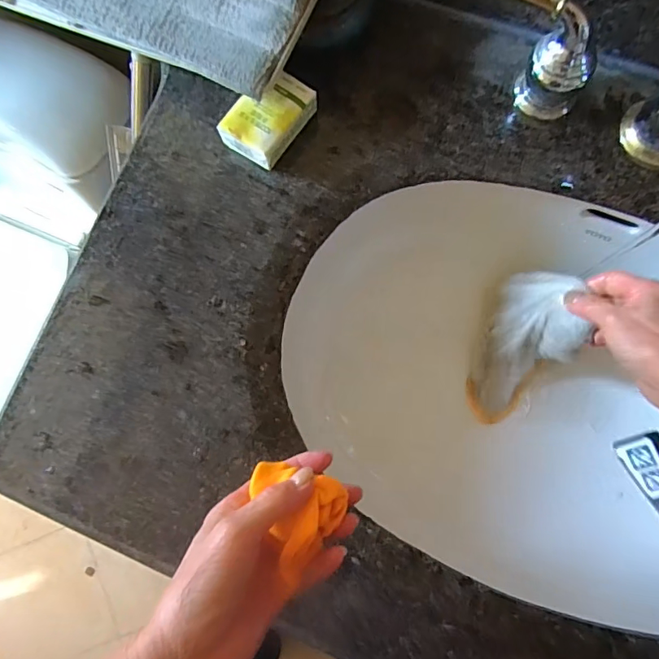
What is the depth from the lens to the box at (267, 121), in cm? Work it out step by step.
Opposite edges: (296, 78), (237, 153)
Actual size across the line of sight: about 8.3 cm
Size in the image = sqrt((296 - 237)^2 + (153 - 78)^2) = 95 px
Focal length: about 470 px
Distance = focal length * actual size / size in the image = 470 * 8.3 / 95 = 41.1 cm
